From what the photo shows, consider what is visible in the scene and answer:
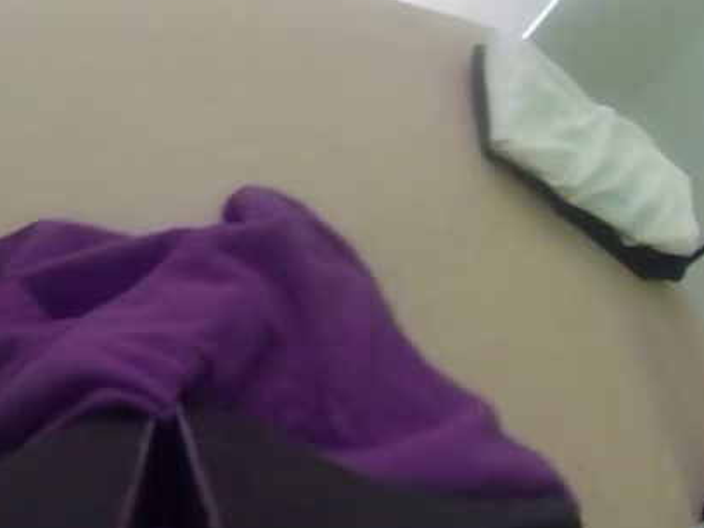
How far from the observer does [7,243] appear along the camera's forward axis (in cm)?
22.7

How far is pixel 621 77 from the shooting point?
5.212 ft

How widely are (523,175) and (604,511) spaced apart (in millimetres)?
316

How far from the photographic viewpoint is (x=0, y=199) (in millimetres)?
249

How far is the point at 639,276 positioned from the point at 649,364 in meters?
0.123

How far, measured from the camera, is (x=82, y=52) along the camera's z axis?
33.4 centimetres

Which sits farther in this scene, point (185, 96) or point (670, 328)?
point (670, 328)

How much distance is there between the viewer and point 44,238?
23.0 cm

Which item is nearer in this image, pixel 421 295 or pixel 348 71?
pixel 421 295

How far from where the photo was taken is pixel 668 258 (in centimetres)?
63.5

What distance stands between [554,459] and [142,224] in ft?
1.021

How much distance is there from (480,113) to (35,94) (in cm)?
42.6

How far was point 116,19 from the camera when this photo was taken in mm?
371

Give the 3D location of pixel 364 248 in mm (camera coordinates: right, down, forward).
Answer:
(8, -10, 378)

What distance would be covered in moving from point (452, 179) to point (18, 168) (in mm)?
341

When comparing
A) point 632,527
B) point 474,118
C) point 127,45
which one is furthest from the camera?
point 474,118

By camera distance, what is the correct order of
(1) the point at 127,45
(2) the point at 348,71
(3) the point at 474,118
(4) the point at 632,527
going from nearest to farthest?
(1) the point at 127,45, (4) the point at 632,527, (2) the point at 348,71, (3) the point at 474,118

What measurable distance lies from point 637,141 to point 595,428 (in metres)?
0.362

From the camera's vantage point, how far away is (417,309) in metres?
0.379

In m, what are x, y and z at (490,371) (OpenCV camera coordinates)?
(0.096, 0.070, 0.391)

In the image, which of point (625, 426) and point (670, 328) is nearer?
point (625, 426)

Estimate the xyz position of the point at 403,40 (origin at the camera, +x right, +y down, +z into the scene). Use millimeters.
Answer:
(66, -233, 608)

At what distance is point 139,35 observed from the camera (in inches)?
14.71
